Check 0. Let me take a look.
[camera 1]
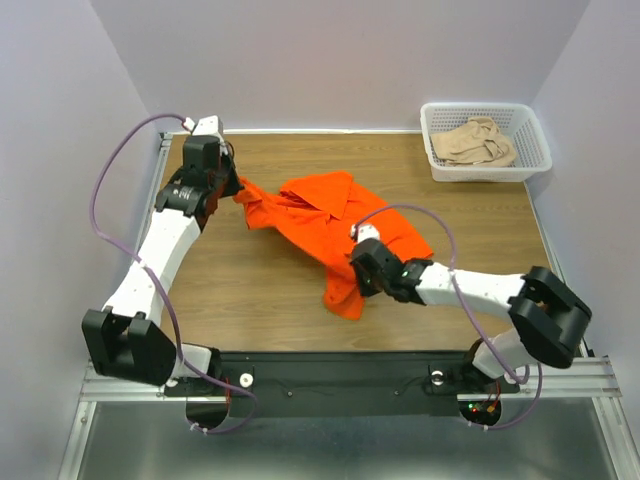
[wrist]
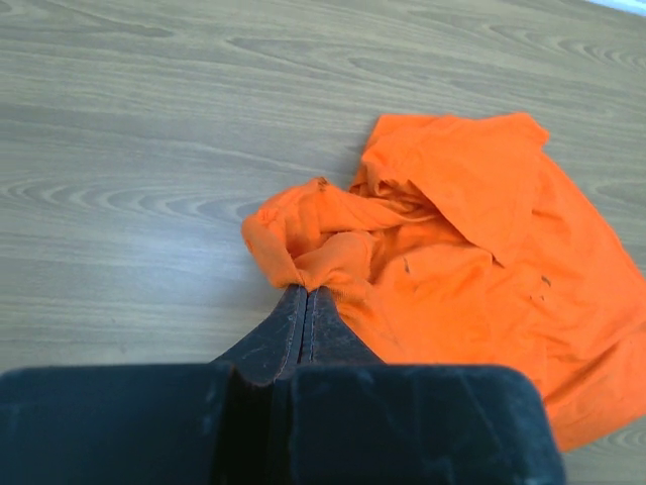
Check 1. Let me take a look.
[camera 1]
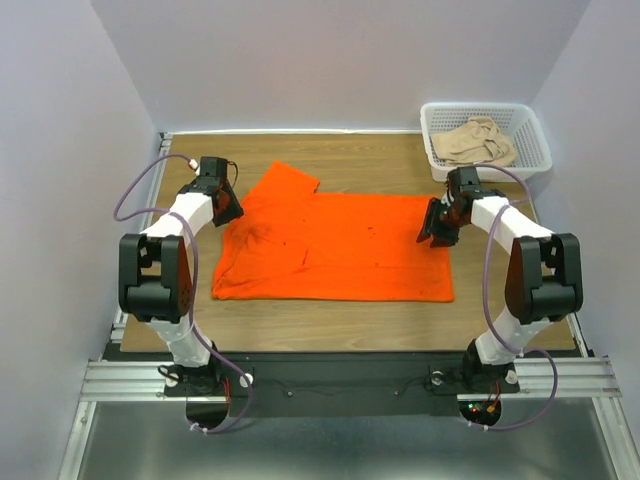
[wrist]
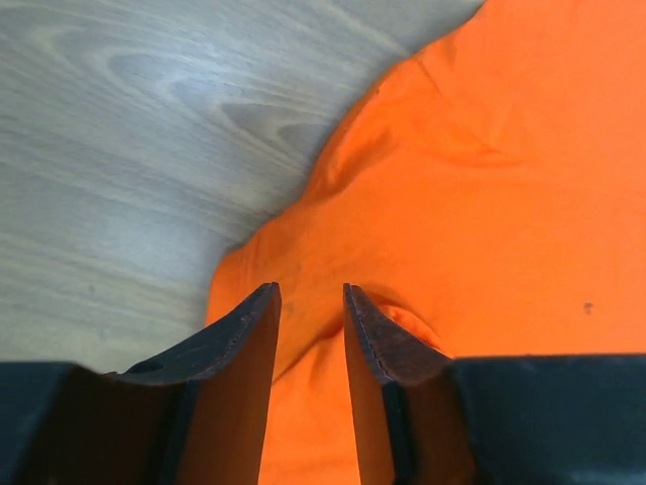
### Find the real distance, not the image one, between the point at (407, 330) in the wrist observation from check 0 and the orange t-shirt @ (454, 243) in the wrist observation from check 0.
Around 3.9 inches, point to point.

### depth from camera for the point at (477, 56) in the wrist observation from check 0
That's 17.2 inches.

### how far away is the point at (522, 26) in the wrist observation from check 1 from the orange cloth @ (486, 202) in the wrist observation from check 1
Roughly 3.4 inches.

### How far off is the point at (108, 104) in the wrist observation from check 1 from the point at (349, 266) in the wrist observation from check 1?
My estimate is 5.3 inches.

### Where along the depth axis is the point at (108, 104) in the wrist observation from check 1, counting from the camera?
Its depth is about 6.8 inches.

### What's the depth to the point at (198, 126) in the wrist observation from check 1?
About 7.1 inches.

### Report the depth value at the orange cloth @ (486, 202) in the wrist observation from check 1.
8.4 inches.

